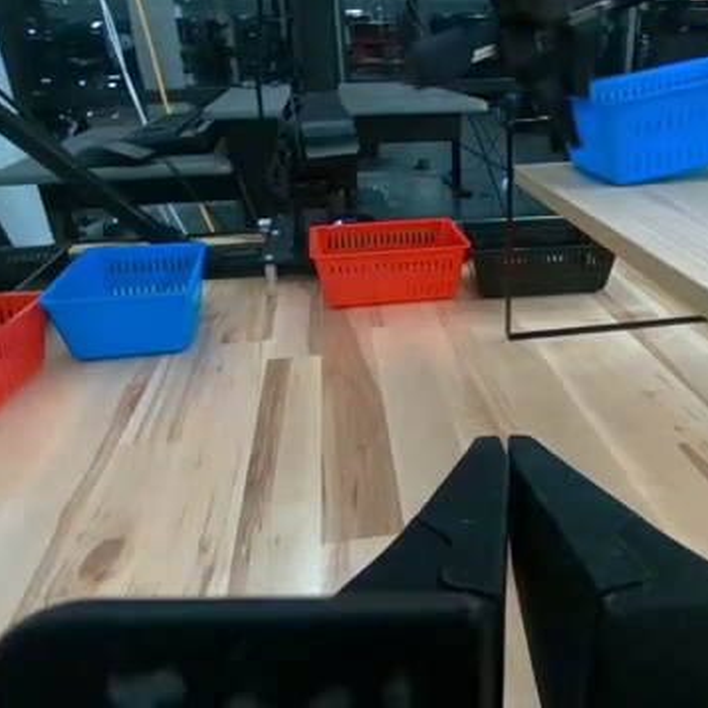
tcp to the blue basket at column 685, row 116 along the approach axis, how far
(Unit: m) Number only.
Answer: 0.348
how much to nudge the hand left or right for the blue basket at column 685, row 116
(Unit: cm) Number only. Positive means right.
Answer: +14.2
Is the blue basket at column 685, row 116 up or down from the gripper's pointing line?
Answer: up
